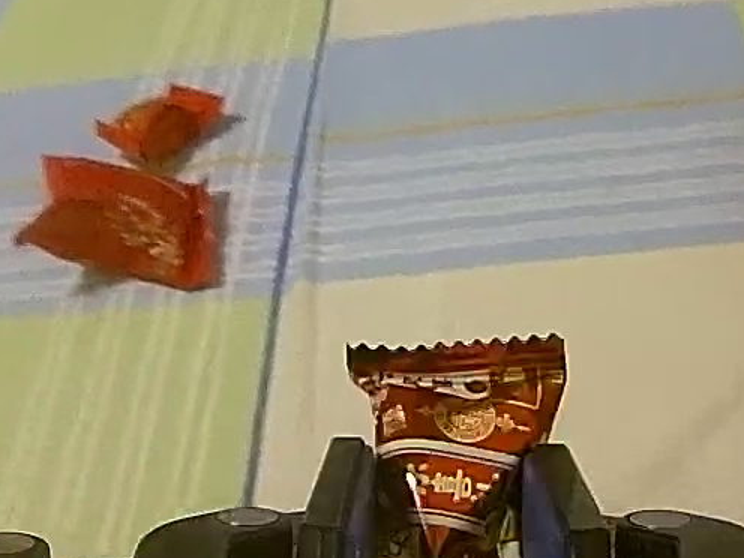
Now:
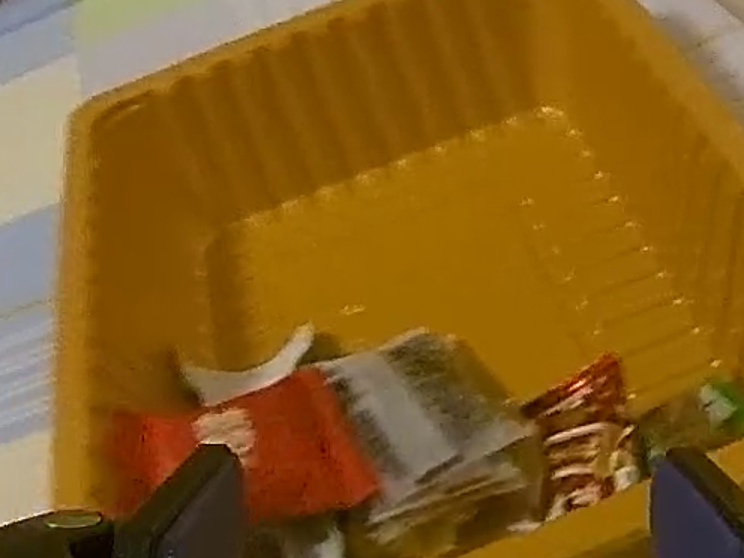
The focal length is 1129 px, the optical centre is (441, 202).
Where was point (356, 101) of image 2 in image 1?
out of view
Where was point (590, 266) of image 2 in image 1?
out of view
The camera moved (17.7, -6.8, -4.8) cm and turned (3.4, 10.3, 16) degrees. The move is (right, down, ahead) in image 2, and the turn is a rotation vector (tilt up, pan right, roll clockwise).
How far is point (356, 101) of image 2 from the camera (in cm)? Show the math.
Match in image 1: out of view, so can't triangulate
Depth by eye ≈ 44.3 cm
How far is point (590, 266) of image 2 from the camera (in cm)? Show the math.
Match in image 1: out of view, so can't triangulate
Depth by eye ≈ 38.3 cm
